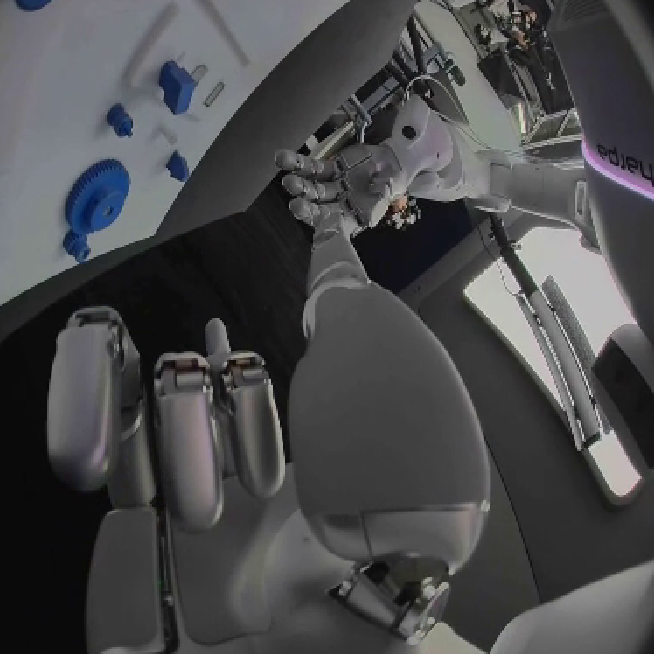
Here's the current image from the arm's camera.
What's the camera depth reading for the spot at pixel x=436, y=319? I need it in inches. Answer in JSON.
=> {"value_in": 97.8}
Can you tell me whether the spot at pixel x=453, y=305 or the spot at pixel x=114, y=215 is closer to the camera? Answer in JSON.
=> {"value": "spot at pixel x=114, y=215"}
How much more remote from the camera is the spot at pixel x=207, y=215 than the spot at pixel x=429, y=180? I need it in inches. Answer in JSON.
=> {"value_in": 5.4}
